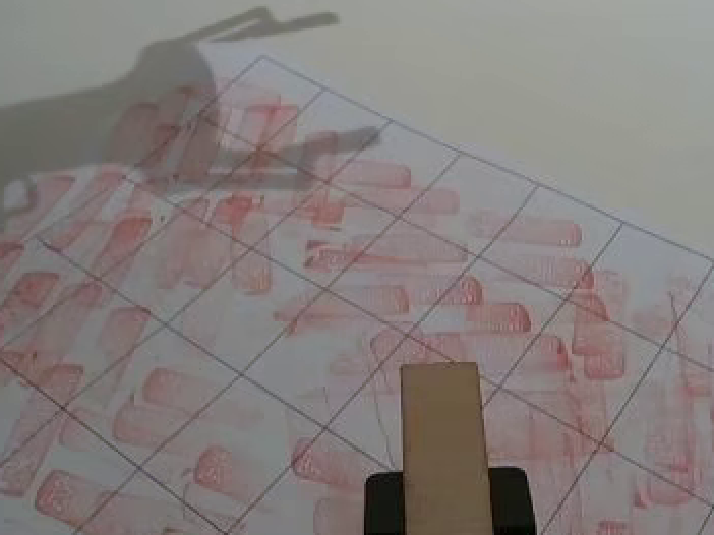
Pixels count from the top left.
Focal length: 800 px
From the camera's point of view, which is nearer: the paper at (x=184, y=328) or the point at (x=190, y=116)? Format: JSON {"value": "paper at (x=184, y=328)"}
